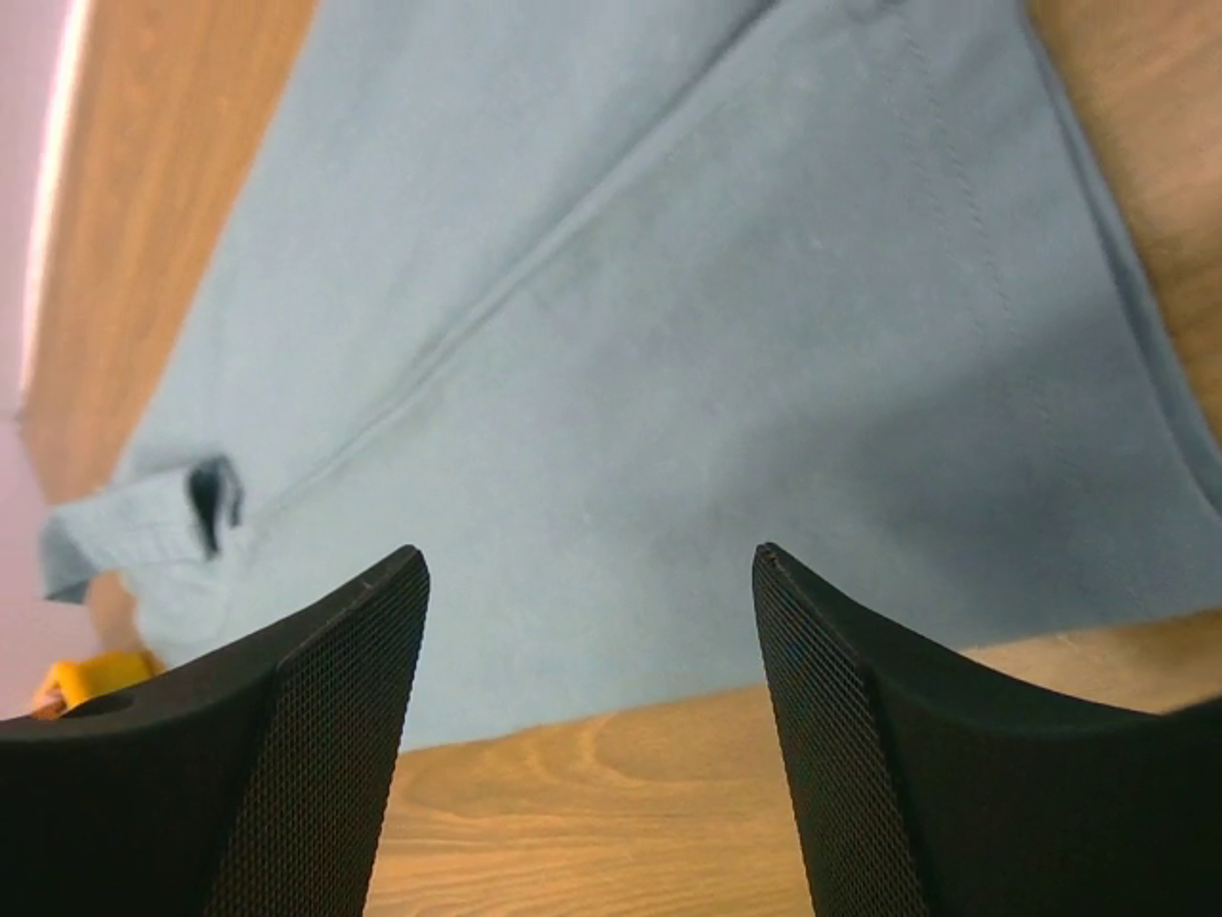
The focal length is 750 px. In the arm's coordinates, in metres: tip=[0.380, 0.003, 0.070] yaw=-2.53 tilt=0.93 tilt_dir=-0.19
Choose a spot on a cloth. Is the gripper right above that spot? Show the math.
Cloth: at (592, 300)
Spot straight below the gripper: (739, 498)
Offset right in the picture ~ -0.048 m
Offset up in the picture ~ 0.048 m
Picture right, in the arm's axes = (cos(yaw), sin(yaw)) = (cos(-2.53), sin(-2.53)) = (-0.819, -0.574)
Picture up, in the arm's axes = (-sin(yaw), cos(yaw)) = (0.574, -0.819)
Move = offset right * picture right + offset up * picture up = -0.048 * (-0.819, -0.574) + 0.048 * (0.574, -0.819) = (0.067, -0.012) m
New position = tip + move = (0.380, 0.003) + (0.067, -0.012) = (0.447, -0.009) m
Distance to move = sqrt(0.067**2 + (-0.012)**2) = 0.068 m
Lined up (within 0.02 m)? 0.068 >= 0.02, so no
